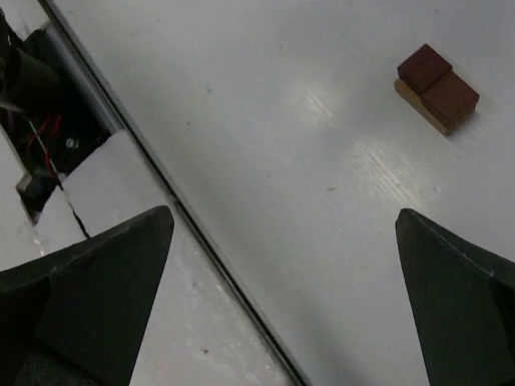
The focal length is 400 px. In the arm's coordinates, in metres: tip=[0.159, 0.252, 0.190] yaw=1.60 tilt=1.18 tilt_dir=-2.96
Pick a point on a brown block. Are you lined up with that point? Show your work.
Brown block: pixel (423, 69)
Where the gripper would land if lowered vertically: (368, 249)
Gap right in the picture ~ 0.054 m
Gap up in the picture ~ 0.131 m
Picture right, in the arm's axes = (cos(yaw), sin(yaw)) = (cos(1.60), sin(1.60)) = (-0.029, 1.000)
Picture up, in the arm's axes = (-sin(yaw), cos(yaw)) = (-1.000, -0.029)
Move = gap right * picture right + gap up * picture up = 0.054 * (-0.029, 1.000) + 0.131 * (-1.000, -0.029) = (-0.133, 0.050) m
New position = tip + move = (0.159, 0.252) + (-0.133, 0.050) = (0.026, 0.302) m
Distance to move = sqrt((-0.133)**2 + 0.050**2) = 0.142 m
Lined up (within 0.02 m)? 0.142 >= 0.02, so no
